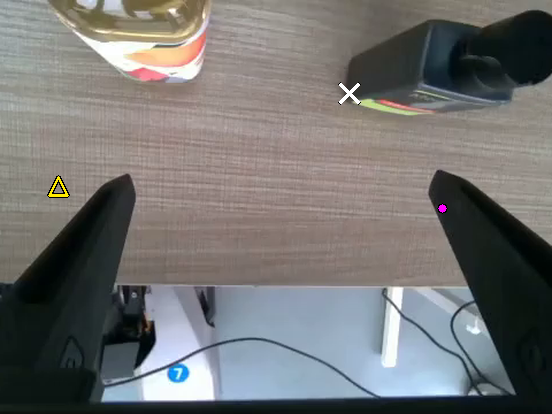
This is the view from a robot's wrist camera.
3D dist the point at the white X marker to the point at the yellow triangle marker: 21.8 cm
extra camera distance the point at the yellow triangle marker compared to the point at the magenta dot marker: 12.5 cm
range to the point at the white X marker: 27.8 cm
